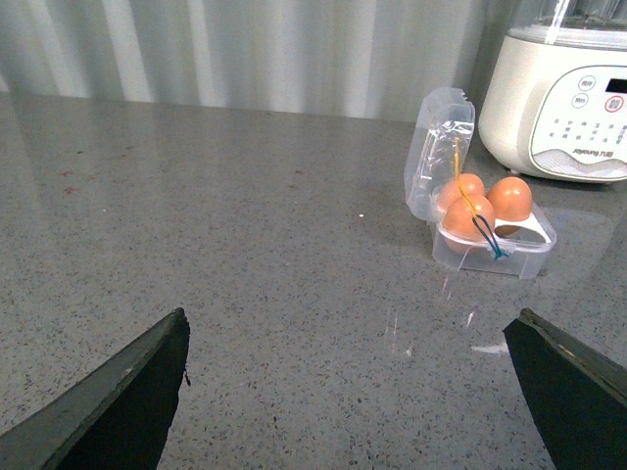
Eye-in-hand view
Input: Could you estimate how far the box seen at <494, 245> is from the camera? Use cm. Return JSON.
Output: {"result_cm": 31.9}
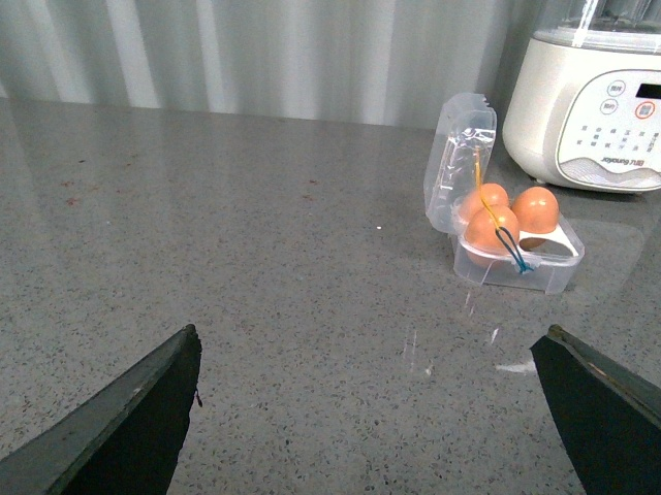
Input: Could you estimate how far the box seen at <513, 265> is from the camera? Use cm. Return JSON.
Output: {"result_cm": 32.3}
